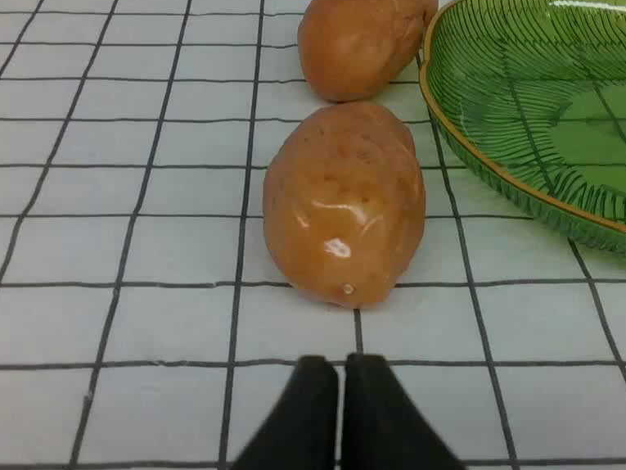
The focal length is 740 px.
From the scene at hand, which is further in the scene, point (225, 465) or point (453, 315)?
point (453, 315)

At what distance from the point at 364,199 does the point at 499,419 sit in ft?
0.299

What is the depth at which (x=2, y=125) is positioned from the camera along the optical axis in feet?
1.233

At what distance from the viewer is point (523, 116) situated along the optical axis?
1.281ft

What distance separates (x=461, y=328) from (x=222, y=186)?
0.130m

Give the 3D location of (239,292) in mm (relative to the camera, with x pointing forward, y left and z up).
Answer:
(298, 30, -23)

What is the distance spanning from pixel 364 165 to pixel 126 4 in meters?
0.271

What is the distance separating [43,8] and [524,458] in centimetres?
39.0

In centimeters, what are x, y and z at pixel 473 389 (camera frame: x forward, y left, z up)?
(26.8, -5.8, -5.6)

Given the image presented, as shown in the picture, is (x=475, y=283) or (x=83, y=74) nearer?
(x=475, y=283)

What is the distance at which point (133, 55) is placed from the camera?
0.429 meters

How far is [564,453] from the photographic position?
0.823ft

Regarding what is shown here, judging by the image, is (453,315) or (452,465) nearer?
(452,465)

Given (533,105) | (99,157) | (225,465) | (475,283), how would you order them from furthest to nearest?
(533,105) > (99,157) > (475,283) > (225,465)

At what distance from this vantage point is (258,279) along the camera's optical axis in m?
0.303

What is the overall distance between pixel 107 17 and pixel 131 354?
26.5 centimetres

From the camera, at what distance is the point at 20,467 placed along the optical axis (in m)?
0.241

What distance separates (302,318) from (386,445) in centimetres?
20.2

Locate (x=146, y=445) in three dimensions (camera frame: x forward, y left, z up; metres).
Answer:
(0.248, 0.055, -0.070)

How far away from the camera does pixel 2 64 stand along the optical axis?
417 millimetres

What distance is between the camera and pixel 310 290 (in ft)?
0.906

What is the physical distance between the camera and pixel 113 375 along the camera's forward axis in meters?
0.268

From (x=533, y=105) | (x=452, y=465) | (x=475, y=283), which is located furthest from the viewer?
(x=533, y=105)
